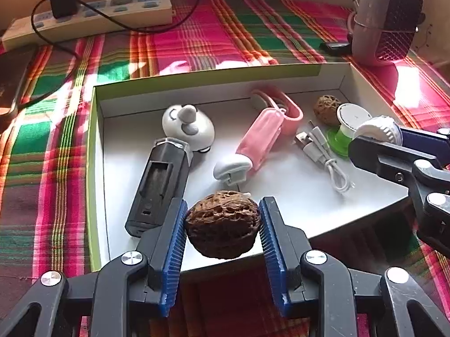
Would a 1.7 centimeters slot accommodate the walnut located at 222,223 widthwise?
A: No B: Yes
A: No
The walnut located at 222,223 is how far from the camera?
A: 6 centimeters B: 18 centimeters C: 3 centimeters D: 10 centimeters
D: 10 centimeters
